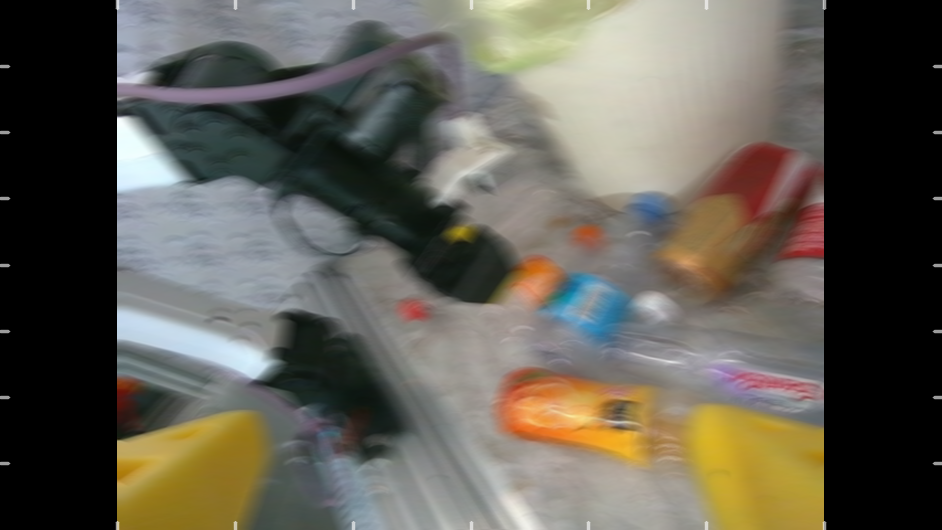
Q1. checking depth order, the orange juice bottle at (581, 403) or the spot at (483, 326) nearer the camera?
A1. That's the orange juice bottle at (581, 403).

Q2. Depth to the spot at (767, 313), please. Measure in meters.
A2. Roughly 0.361 m from the viewpoint.

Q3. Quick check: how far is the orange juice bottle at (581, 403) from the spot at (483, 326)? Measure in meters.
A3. It's about 0.193 m.

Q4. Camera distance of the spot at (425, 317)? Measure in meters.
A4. Around 0.578 m.

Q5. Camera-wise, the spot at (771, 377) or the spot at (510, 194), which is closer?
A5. The spot at (771, 377) is closer to the camera.

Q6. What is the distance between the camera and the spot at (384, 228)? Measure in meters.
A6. Around 0.322 m.

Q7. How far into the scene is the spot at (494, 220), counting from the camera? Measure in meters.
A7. Around 0.606 m.

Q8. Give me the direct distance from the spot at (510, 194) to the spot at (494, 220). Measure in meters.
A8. It's about 0.047 m.

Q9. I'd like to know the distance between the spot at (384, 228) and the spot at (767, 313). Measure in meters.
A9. Close to 0.324 m.

